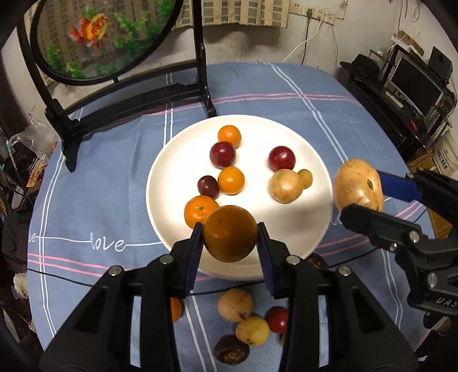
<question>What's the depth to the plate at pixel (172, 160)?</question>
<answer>Approx. 25.6 cm</answer>
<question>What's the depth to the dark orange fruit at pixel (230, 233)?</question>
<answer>Approx. 10.0 cm</answer>
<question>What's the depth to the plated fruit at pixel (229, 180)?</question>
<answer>Approx. 22.3 cm</answer>
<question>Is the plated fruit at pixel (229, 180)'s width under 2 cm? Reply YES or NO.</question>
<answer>NO</answer>
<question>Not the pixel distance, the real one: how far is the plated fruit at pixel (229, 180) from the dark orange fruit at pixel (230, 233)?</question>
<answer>Approx. 12.7 cm</answer>
